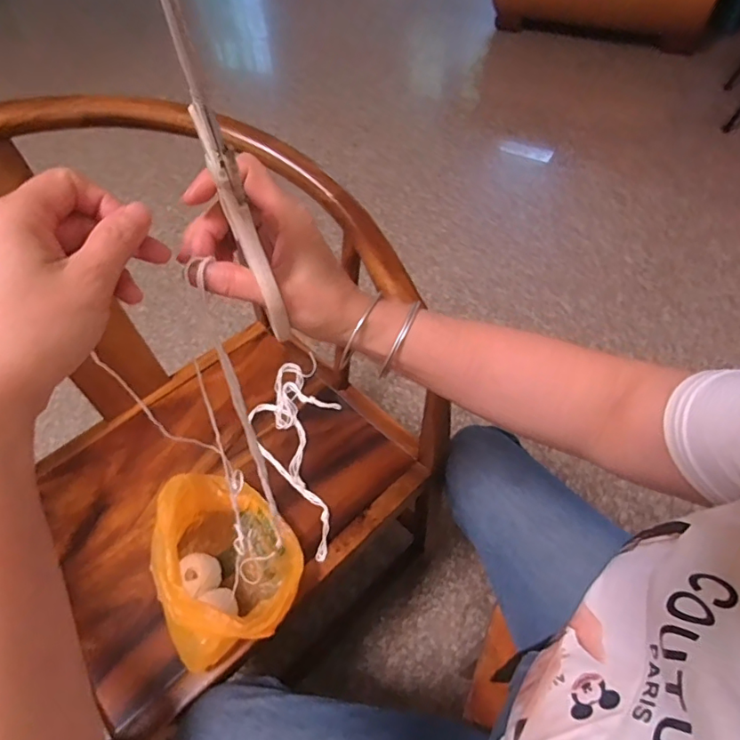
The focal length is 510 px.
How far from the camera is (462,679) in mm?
945

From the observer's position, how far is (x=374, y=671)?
954 mm

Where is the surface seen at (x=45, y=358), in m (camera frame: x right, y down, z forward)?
(-0.132, -0.005, 0.207)

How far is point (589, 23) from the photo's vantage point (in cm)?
213.9

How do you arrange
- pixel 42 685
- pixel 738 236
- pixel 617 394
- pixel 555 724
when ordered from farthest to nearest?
pixel 738 236 > pixel 617 394 > pixel 555 724 > pixel 42 685

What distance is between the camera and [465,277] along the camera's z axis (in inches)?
61.49

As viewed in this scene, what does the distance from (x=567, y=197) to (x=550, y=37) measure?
100.3 centimetres

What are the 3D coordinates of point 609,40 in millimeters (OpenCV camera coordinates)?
(1002, -1377, 2129)

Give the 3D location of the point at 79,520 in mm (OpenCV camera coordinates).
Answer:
(-391, 203, 686)

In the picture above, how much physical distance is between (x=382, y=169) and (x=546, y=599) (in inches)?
66.48

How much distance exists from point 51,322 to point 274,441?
1.836ft

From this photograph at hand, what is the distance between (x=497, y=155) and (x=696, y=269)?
0.818 m

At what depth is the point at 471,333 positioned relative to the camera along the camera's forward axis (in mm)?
357

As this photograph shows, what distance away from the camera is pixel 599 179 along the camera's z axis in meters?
1.793

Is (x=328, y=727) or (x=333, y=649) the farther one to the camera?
(x=333, y=649)

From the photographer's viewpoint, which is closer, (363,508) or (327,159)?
(363,508)

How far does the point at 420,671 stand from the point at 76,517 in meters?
0.668

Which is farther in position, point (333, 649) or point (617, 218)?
point (617, 218)

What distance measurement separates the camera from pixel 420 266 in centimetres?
159.4

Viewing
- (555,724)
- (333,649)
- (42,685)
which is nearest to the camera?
(42,685)

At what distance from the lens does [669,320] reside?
1404 mm

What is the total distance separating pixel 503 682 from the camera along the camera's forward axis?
0.577 metres

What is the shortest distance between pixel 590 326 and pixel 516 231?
16.44 inches
